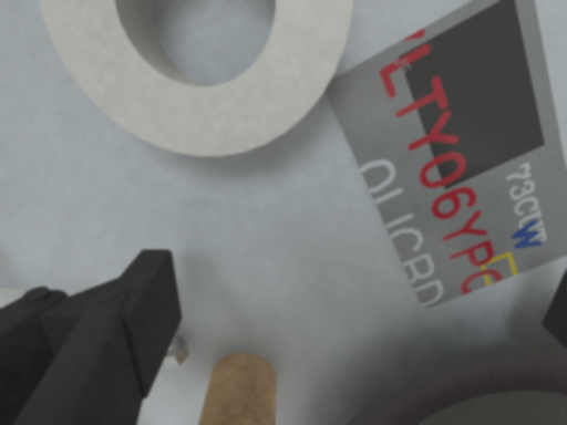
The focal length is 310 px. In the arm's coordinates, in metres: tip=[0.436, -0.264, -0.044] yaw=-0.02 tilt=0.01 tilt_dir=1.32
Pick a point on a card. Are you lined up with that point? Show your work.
Card: pixel (461, 147)
Going straight down, the gripper lands at: (353, 259)
Error right in the picture: about 0.027 m
Error up in the picture: about 0.039 m
Picture right, in the arm's axes = (cos(yaw), sin(yaw)) = (cos(-0.02), sin(-0.02)) = (1.000, -0.020)
Picture up, in the arm's axes = (-sin(yaw), cos(yaw)) = (0.020, 1.000)
Move = error right * picture right + error up * picture up = 0.027 * (1.000, -0.020) + 0.039 * (0.020, 1.000) = (0.028, 0.038) m
Goal = tip + move = (0.436, -0.264) + (0.028, 0.038) = (0.464, -0.226) m
Length of the move = sqrt(0.028^2 + 0.038^2) = 0.047 m
Lined up (within 0.02 m)? 0.047 >= 0.02, so no
